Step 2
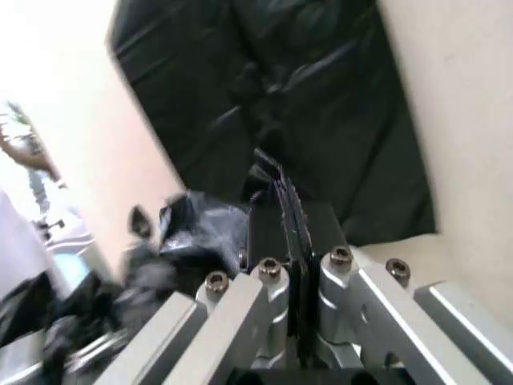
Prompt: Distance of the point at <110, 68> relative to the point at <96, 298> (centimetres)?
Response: My estimate is 58.7 centimeters.

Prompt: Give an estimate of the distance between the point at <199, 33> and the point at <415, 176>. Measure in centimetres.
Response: approx 30.1 centimeters

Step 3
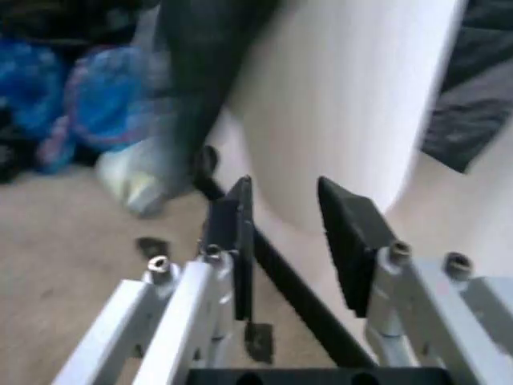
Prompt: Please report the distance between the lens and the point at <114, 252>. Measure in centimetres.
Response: Maybe 44.4 centimeters.

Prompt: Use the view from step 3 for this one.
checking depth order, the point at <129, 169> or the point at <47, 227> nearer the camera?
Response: Looks like the point at <47, 227>.

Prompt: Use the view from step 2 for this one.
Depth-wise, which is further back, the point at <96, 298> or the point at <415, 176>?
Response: The point at <96, 298>, I'd say.

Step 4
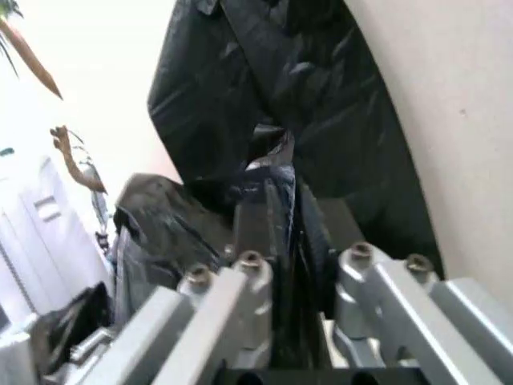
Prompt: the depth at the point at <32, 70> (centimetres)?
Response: About 125.1 centimeters.

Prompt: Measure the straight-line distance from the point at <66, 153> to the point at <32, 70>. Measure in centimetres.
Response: They're about 40.9 centimeters apart.

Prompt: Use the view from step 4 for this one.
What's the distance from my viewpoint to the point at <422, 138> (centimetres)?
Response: The depth is 31.9 centimeters.

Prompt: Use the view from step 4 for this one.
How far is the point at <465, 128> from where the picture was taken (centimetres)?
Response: It's about 29.4 centimeters away.

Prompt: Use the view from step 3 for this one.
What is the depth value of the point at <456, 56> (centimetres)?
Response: It's about 32.0 centimeters away.

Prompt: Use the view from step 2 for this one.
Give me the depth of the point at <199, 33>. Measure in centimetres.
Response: Somewhere near 34.8 centimeters.

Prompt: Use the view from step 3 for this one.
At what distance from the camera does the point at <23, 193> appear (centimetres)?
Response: Around 45.5 centimeters.

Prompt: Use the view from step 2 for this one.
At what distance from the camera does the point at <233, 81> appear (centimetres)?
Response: 36.5 centimeters from the camera.

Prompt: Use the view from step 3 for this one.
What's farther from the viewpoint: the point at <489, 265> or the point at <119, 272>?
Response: The point at <119, 272>, I'd say.

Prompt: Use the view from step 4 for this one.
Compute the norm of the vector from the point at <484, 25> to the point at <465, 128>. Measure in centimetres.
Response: It's about 8.0 centimeters.

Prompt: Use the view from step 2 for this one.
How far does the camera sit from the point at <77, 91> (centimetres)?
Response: 52.9 centimeters.

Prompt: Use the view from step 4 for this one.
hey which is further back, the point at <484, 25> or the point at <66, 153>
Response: It's the point at <66, 153>.

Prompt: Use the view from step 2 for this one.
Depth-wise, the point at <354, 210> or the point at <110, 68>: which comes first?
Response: The point at <354, 210> is closest.

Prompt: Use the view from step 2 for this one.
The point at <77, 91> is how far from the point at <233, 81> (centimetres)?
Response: Approximately 37.3 centimeters.

